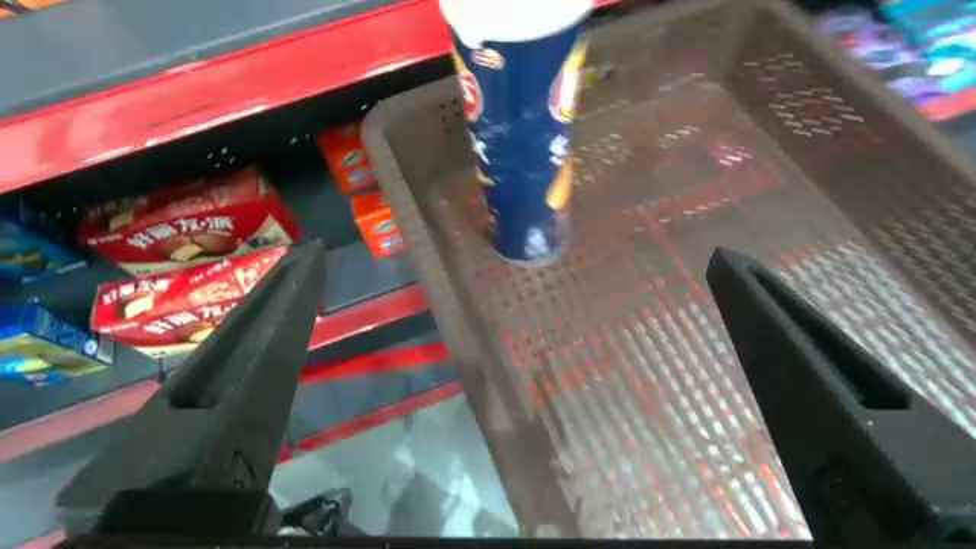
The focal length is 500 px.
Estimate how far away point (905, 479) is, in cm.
6.5
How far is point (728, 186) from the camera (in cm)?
42.7
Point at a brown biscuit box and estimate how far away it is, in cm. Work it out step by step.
Location: (215, 218)
Endpoints: (89, 245), (282, 202)
Apparent span = √((282 − 89)² + (245 − 202)²) = 198 px
Real span ≈ 24.0 cm
Depth = focal length × real span ÷ apparent span = 500 × 24.0 ÷ 198 = 60.6 cm
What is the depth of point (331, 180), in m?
0.737
